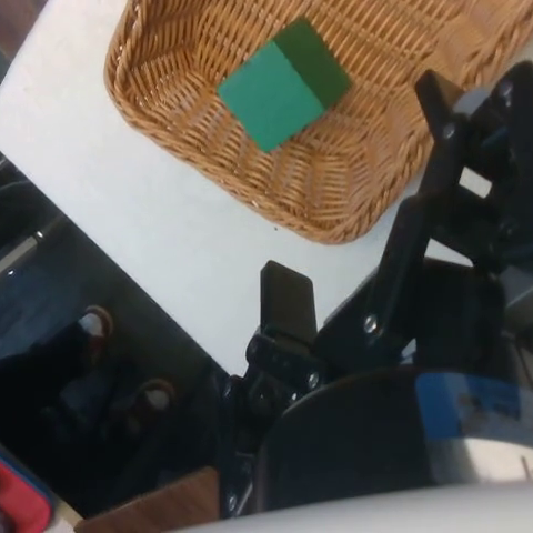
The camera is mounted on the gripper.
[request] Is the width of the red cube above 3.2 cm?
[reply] I can't tell, because I don't see any red cube.
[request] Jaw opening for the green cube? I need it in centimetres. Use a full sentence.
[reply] Edge to edge, the green cube spans 6.8 cm.
